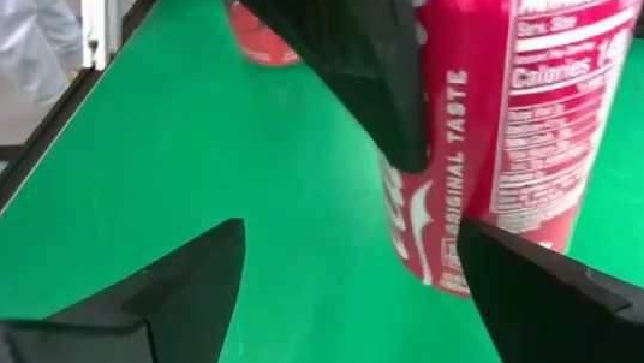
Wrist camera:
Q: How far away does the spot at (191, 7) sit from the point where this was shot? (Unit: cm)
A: roughly 32.6 cm
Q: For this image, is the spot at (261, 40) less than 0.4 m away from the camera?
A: yes
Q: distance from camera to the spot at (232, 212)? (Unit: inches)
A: roughly 9.1 in
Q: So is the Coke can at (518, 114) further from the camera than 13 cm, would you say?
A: no
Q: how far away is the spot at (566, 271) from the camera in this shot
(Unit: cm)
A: roughly 7.3 cm
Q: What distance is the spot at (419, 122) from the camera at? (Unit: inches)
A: roughly 3.5 in
